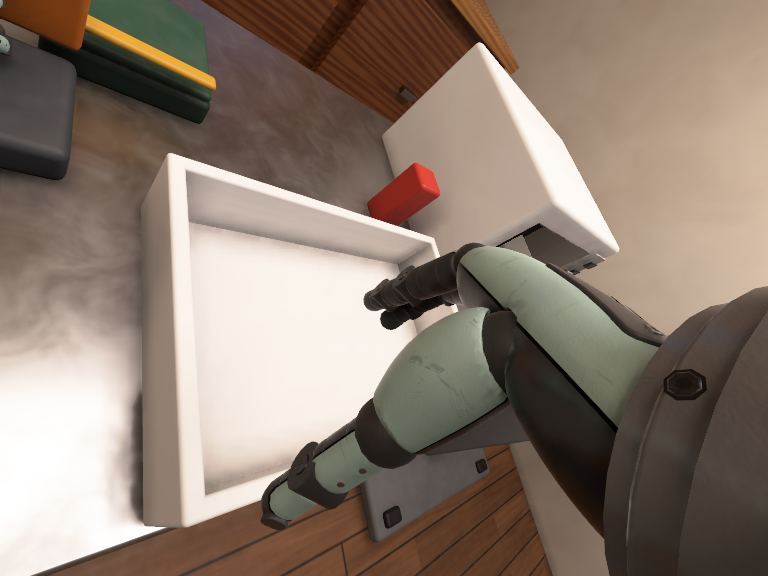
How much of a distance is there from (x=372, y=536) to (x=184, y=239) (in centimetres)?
142.0

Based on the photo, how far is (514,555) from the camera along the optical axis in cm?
189.2

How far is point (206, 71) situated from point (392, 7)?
1.51 meters

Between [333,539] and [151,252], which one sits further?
[333,539]

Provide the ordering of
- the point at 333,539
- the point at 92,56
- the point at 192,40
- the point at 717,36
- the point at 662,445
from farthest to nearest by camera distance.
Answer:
the point at 717,36 > the point at 333,539 > the point at 192,40 > the point at 92,56 > the point at 662,445

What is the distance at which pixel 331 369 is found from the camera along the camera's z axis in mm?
476

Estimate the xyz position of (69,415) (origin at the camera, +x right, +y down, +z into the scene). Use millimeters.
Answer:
(-258, 105, 288)

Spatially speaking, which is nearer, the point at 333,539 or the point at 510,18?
the point at 333,539

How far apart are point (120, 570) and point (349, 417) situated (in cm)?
88.8

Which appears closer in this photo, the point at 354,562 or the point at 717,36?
the point at 354,562

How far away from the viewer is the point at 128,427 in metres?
0.31

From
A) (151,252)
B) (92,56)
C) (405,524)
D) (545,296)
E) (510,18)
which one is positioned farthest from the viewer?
(510,18)

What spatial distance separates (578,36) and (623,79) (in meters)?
0.46

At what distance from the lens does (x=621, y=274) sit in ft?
6.40

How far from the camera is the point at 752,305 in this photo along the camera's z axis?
0.04 m

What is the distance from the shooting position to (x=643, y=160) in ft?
6.32

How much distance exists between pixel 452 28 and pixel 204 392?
2.17 meters

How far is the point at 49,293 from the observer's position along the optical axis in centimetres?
31.1

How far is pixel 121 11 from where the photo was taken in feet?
1.39

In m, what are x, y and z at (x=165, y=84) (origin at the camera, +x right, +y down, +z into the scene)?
(-0.276, -0.257, 0.443)

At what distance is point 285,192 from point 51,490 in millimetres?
340

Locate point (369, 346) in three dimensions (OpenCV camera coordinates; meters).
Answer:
(-0.023, 0.091, 0.545)

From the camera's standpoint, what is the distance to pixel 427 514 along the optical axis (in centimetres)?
159.4
